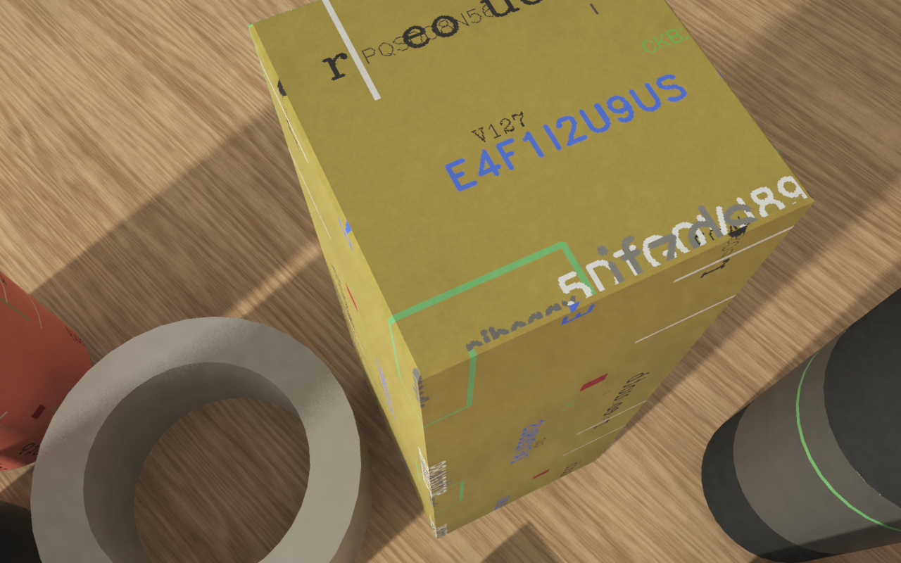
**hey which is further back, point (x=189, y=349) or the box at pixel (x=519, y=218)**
Point (x=189, y=349).

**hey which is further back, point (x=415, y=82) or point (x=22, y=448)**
Point (x=22, y=448).

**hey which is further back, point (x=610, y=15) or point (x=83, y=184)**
Point (x=83, y=184).

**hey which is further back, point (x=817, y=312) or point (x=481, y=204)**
Point (x=817, y=312).

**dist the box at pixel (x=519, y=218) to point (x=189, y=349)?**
19.8 centimeters.

